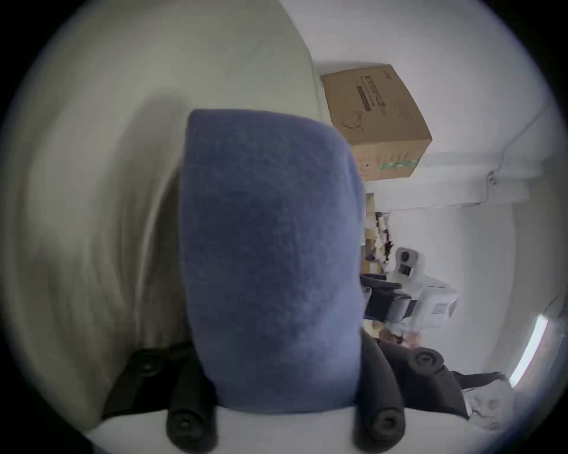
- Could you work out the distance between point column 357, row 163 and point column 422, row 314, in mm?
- Approximately 844 millimetres
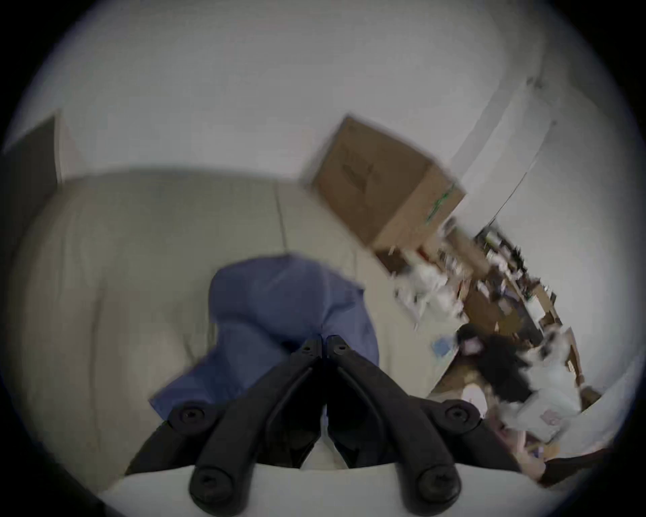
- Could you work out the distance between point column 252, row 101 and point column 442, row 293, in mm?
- Approximately 1113 millimetres
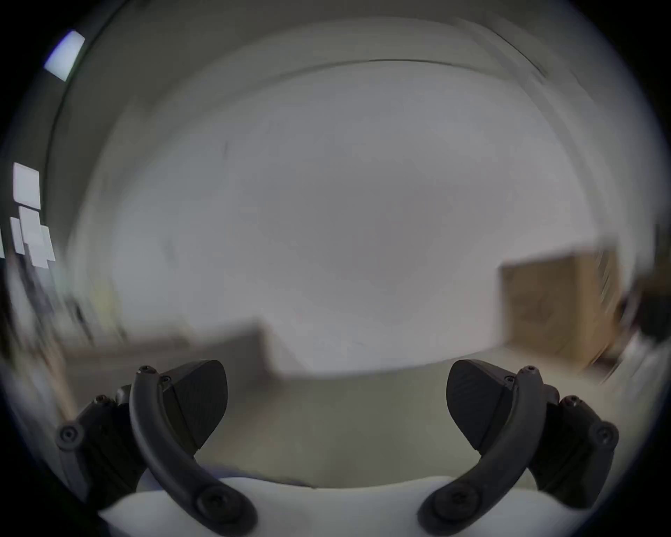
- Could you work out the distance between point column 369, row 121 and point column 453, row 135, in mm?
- Approximately 476 millimetres
